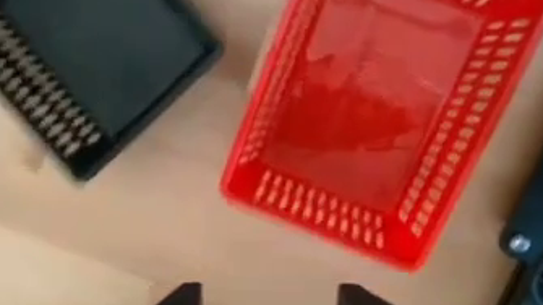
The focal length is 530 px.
If the hand keeps moving straight where it points, how far until the fingertips are level with the red basket at [386, 85]?
a) 21.3 cm b) 10.7 cm
a
For a straight-on approach to the red basket at [386, 85], what lateral and vertical repositioning does the gripper need first?
a) right by 8.0 cm / up by 1.8 cm b) left by 8.0 cm / up by 1.8 cm
a
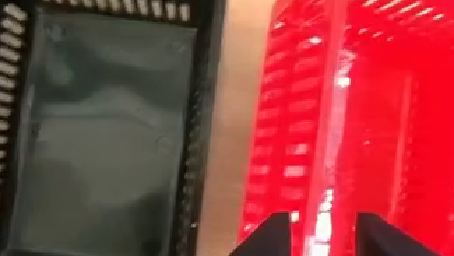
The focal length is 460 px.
If the hand keeps moving straight where it points, how far until the fingertips are level with the red basket at [403, 133]?
a) 13.0 cm b) 106.4 cm c) 26.1 cm d) 52.8 cm
a
